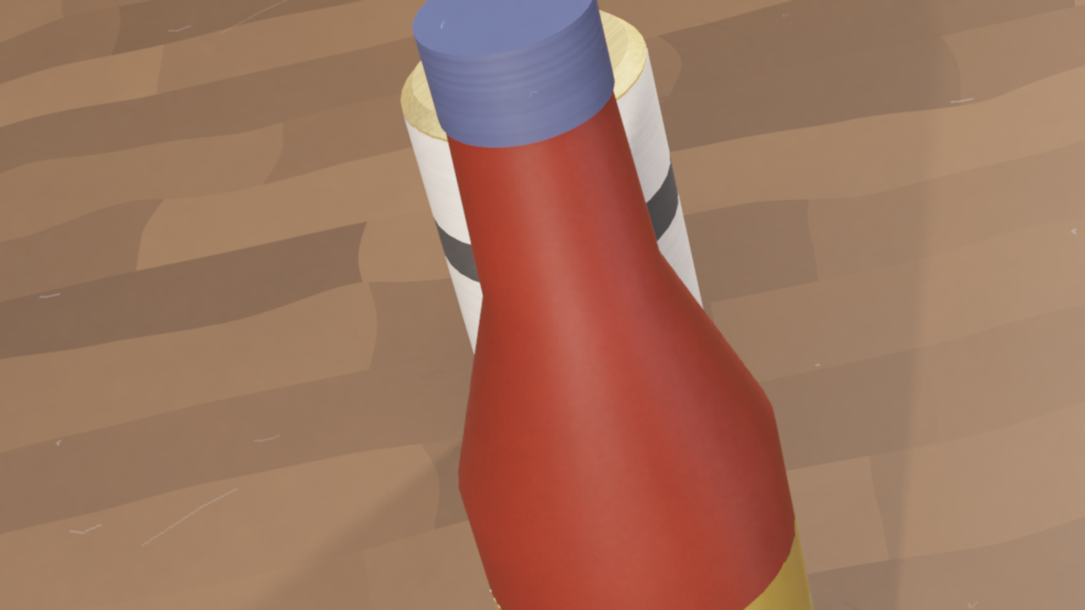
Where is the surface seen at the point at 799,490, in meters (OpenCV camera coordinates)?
(0.070, 0.051, 0.586)

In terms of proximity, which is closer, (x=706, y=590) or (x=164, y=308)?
(x=706, y=590)

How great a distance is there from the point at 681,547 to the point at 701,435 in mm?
20

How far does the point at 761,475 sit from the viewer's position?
382 mm

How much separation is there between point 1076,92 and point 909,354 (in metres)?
0.145

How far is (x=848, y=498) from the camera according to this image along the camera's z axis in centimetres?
57.9

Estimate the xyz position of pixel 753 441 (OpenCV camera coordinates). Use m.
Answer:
(0.037, 0.024, 0.382)

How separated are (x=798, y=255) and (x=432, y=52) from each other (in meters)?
0.352

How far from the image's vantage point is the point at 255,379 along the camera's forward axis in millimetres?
685

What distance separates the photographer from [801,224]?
27.13 inches

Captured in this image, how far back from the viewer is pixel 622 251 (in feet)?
1.177

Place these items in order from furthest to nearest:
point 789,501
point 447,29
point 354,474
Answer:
point 354,474 > point 789,501 > point 447,29

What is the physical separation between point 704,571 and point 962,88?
392mm

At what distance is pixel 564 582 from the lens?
37.9 centimetres

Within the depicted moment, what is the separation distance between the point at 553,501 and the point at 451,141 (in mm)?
66

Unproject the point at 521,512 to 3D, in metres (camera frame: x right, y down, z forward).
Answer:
(-0.004, 0.037, 0.377)

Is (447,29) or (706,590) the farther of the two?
(706,590)

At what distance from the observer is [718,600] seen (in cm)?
38.4

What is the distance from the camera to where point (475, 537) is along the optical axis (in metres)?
0.396

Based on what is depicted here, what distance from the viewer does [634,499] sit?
1.214 ft

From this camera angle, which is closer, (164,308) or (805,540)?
(805,540)

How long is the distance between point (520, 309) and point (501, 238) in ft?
0.047

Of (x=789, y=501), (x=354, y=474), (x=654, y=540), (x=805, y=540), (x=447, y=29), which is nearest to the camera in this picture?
(x=447, y=29)
